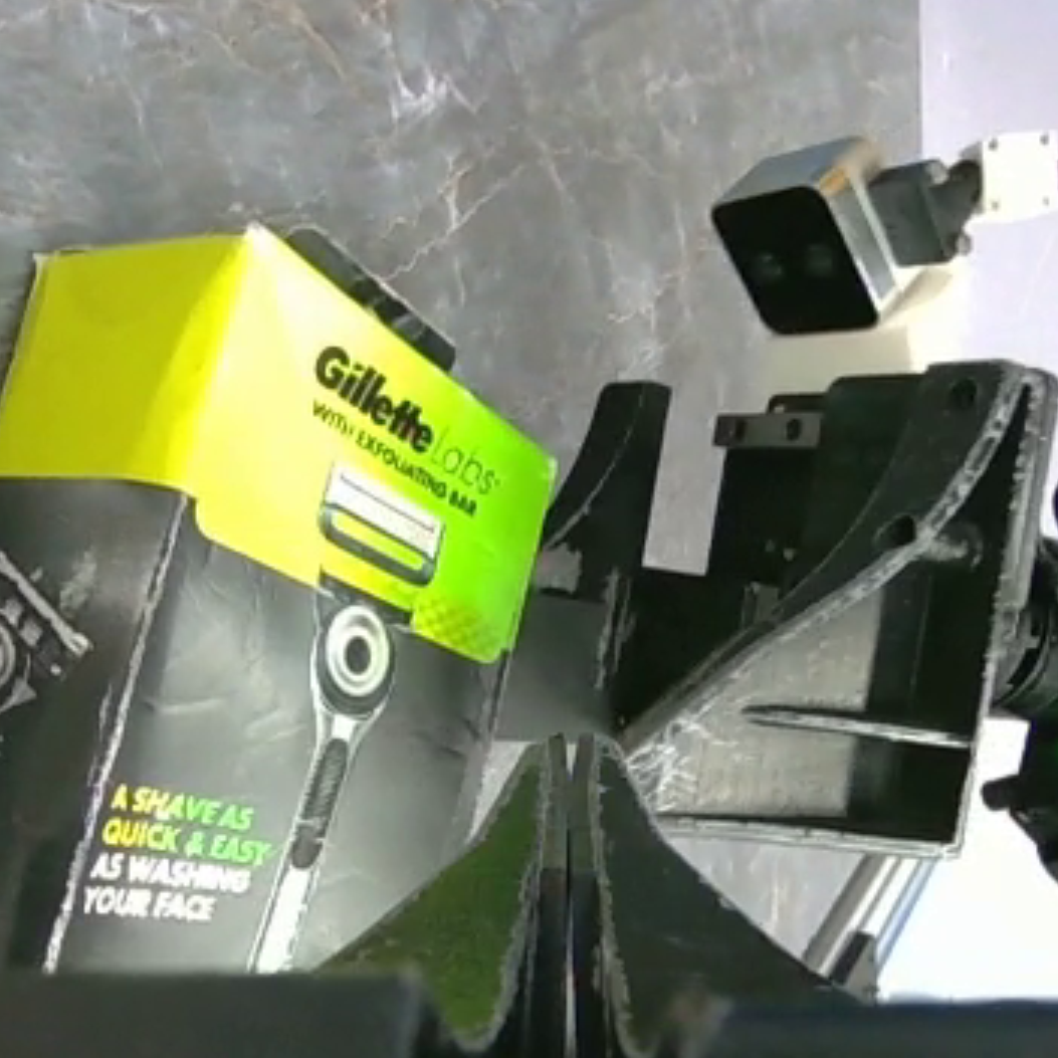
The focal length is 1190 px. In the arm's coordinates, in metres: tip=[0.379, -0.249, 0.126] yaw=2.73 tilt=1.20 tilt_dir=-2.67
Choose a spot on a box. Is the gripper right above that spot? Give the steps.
Box: pixel (194, 730)
Where the gripper would land: (216, 720)
Offset right in the picture ≈ -0.005 m
Offset up in the picture ≈ -0.001 m
Picture right, in the arm's axes = (cos(yaw), sin(yaw)) = (cos(2.73), sin(2.73)) = (-0.916, 0.400)
Picture up, in the arm's axes = (-sin(yaw), cos(yaw)) = (-0.400, -0.916)
Move = offset right · picture right + offset up · picture up = -0.005 · (-0.916, 0.400) + (-0.001) · (-0.400, -0.916) = (0.005, -0.001) m
Goal = tip + move = (0.379, -0.249) + (0.005, -0.001) = (0.384, -0.250) m
Distance to move = √(0.005² + (-0.001)²) = 0.005 m
Lined up (within 0.02 m)? 0.005 < 0.02, so yes
